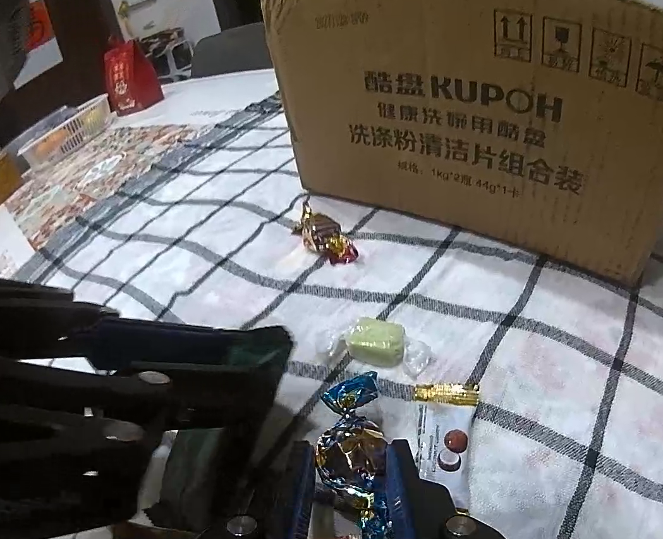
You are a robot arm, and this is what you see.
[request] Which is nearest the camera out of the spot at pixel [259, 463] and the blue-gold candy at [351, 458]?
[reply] blue-gold candy at [351, 458]
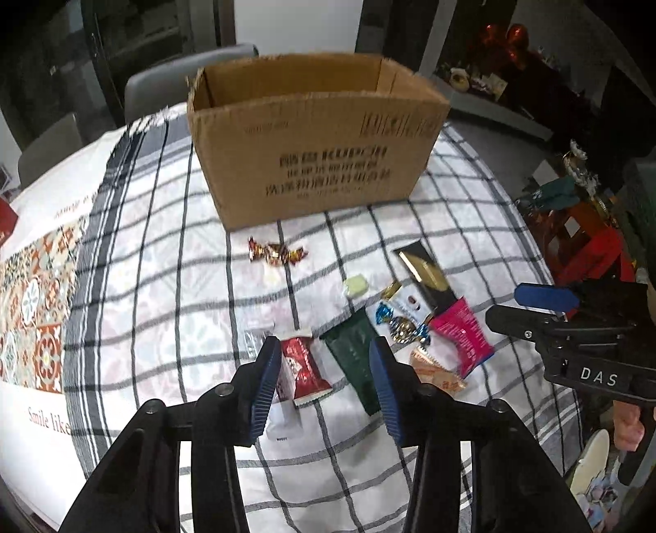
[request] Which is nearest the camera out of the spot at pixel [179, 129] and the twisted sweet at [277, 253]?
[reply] twisted sweet at [277, 253]
